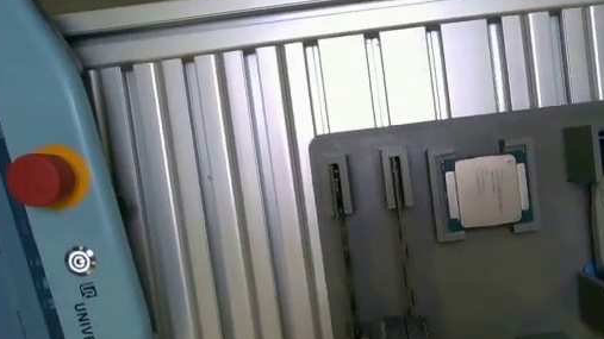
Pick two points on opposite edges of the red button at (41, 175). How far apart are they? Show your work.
Physical size: about 2.8 cm
Edge pixels: (41, 154), (41, 206)
Apparent size = 206 - 154 = 52 px
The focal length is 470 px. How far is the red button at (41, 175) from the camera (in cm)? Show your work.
Distance = focal length * physical size / apparent size = 470 * 2.8 / 52 = 25.3 cm
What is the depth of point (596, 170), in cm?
26.0
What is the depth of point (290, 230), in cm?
30.7
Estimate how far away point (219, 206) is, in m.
0.307
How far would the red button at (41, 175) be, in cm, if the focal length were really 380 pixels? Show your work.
Distance = focal length * physical size / apparent size = 380 * 2.8 / 52 = 20.5 cm
